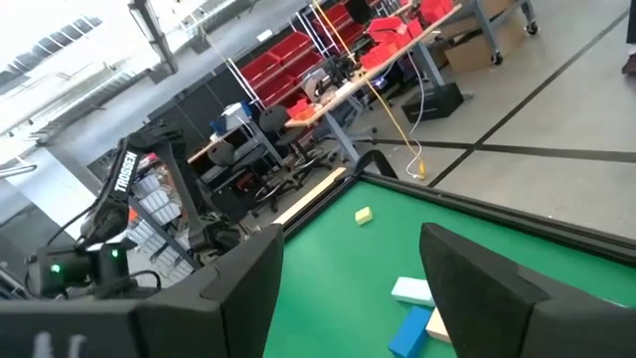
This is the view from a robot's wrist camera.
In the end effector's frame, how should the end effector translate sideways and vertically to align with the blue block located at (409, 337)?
right: 9.0 cm; down: 23.4 cm
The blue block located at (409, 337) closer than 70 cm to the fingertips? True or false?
true
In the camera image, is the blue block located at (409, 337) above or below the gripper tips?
below
